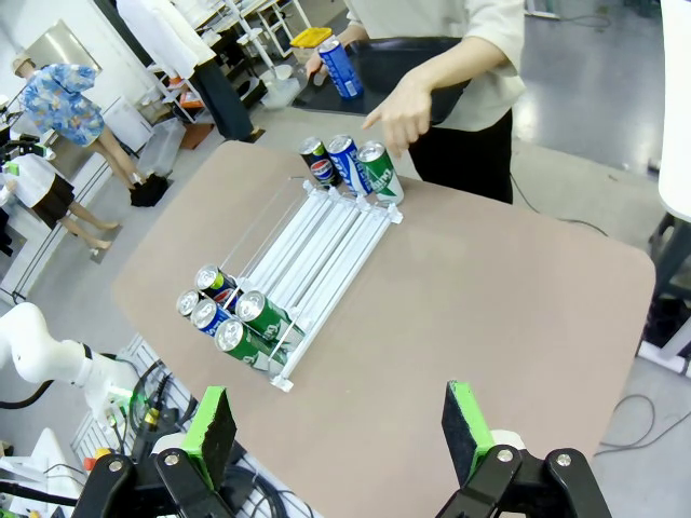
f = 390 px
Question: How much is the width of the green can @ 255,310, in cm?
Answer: 5.0 cm

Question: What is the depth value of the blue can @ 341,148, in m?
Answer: 0.697 m

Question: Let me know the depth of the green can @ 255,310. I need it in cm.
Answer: 56.1 cm

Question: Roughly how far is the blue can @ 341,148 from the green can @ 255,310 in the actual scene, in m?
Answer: 0.336 m

